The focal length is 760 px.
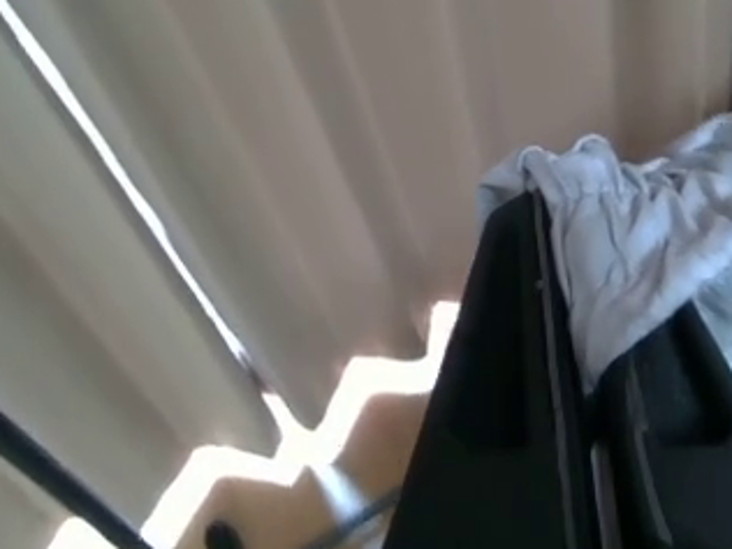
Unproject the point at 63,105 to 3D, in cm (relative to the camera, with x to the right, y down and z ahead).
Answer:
(-27.8, -15.9, 76.2)

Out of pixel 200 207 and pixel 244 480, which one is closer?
pixel 200 207

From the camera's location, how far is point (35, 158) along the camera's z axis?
0.786 m

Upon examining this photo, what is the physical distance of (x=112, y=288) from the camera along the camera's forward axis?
91.0 cm

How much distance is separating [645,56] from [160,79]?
64.4cm

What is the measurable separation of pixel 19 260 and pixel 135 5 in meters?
0.294

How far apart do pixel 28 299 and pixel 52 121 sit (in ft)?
0.692

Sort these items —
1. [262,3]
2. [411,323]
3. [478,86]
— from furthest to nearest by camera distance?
1. [411,323]
2. [478,86]
3. [262,3]

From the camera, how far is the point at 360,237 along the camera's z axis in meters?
1.000

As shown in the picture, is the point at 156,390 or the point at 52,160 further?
the point at 156,390

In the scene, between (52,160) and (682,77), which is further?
(682,77)

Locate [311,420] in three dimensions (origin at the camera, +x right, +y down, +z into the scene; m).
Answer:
(-0.078, 0.216, 1.175)

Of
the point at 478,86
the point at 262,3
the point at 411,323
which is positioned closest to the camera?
the point at 262,3

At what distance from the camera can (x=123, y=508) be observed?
3.699 feet

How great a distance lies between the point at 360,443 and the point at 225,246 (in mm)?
409

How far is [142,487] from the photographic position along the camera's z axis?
1.114 m

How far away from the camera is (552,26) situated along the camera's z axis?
0.926 m

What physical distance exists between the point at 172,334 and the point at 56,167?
0.848 feet

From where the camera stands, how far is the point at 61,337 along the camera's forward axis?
0.920m

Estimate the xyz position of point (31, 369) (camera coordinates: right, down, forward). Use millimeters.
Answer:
(-363, 103, 918)

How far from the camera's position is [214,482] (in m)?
1.169

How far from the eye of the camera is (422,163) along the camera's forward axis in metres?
0.974

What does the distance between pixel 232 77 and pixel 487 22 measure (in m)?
0.304
